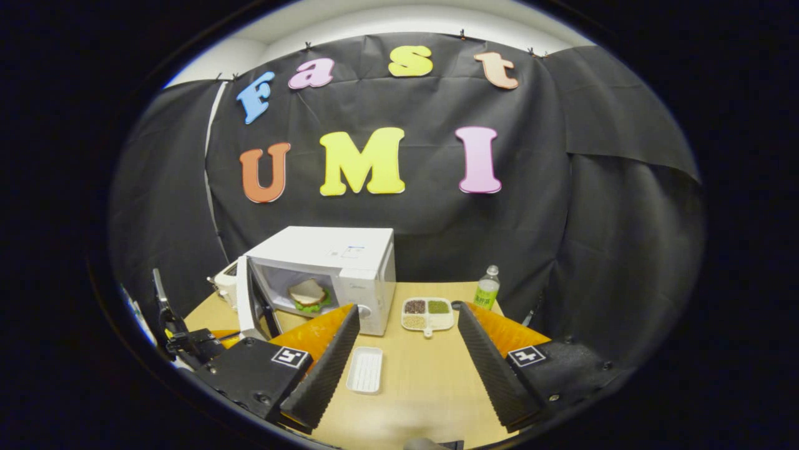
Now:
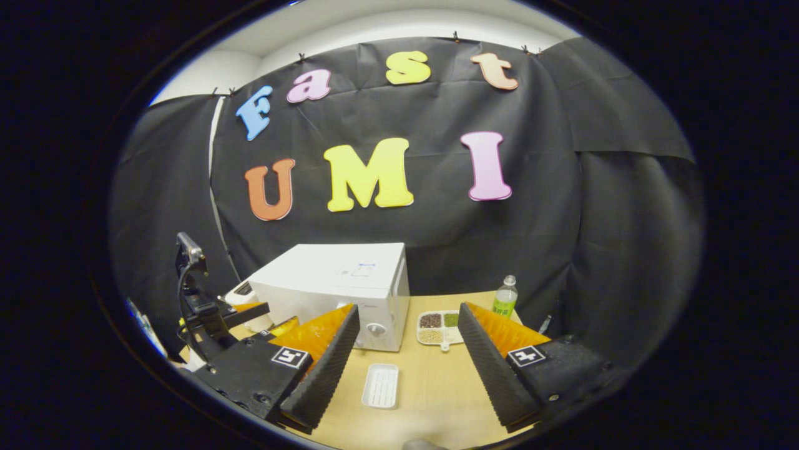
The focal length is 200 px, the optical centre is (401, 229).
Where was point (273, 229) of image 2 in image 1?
[264, 211]
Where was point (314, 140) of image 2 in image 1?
[312, 125]
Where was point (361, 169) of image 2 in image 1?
[356, 156]
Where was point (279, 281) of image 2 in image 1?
[269, 260]
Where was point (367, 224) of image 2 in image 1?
[357, 209]
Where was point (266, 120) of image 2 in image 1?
[265, 104]
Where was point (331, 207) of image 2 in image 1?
[323, 192]
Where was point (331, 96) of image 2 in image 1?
[332, 84]
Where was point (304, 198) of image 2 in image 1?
[297, 181]
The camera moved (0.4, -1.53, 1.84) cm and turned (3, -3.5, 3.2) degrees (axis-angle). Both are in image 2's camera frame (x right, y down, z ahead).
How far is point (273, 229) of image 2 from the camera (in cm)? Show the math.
In image 1: (264, 211)
Lens distortion: too large to triangulate
Depth by eye ≈ 83.9 cm
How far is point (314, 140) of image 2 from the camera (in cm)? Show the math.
In image 1: (312, 125)
Lens distortion: too large to triangulate
Depth by eye ≈ 71.0 cm
